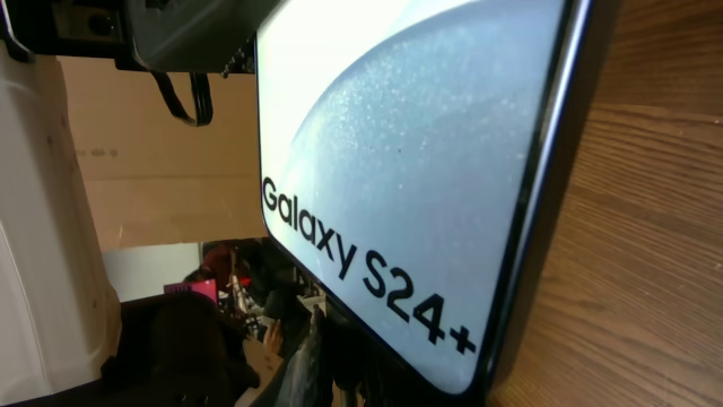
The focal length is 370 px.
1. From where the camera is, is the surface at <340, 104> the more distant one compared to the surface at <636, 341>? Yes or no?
No
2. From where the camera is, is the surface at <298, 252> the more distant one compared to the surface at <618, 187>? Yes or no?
No
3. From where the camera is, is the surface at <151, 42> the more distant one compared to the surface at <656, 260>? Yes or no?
No
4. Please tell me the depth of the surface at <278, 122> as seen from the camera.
8.0 cm
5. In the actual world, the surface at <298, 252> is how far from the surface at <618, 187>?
31.1 cm
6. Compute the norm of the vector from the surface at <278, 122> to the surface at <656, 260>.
31.8 cm
